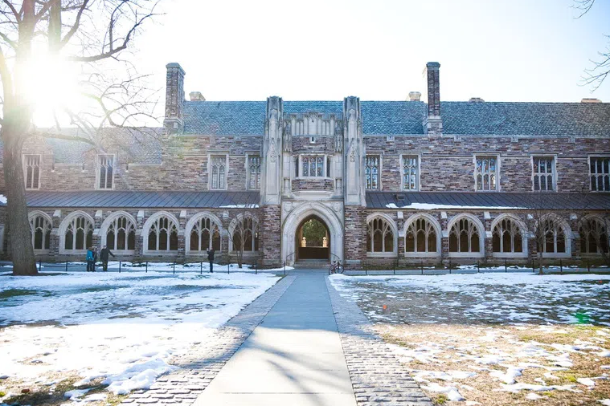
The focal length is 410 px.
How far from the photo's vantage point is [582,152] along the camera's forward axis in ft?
94.7

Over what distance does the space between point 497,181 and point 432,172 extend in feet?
14.9

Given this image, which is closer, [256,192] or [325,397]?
[325,397]

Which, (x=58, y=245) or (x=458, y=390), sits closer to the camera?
(x=458, y=390)

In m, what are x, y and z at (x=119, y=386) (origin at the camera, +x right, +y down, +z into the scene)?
(-1.91, 1.89, 4.27)

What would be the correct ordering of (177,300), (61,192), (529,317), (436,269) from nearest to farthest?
(529,317) < (177,300) < (436,269) < (61,192)

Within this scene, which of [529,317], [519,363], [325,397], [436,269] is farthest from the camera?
[436,269]

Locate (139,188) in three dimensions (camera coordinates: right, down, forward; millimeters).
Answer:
(-11604, -1045, 29078)

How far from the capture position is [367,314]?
8.84m

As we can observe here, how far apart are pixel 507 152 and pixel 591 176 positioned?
6342 millimetres

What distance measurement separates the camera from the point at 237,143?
1140 inches

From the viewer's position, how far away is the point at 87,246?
27016mm

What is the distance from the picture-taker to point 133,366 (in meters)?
4.93

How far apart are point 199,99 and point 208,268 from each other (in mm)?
16411

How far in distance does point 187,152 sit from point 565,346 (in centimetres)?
2654

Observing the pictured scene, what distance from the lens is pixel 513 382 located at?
14.8ft

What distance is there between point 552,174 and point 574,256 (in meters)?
6.14

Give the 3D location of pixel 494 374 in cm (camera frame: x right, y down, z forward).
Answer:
(218, 198, 477)

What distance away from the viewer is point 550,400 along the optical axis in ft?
13.1

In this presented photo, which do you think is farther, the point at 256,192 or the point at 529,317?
the point at 256,192

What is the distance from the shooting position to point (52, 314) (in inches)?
342

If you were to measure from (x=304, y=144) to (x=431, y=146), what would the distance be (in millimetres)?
9720

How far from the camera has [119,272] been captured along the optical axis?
20.8 m
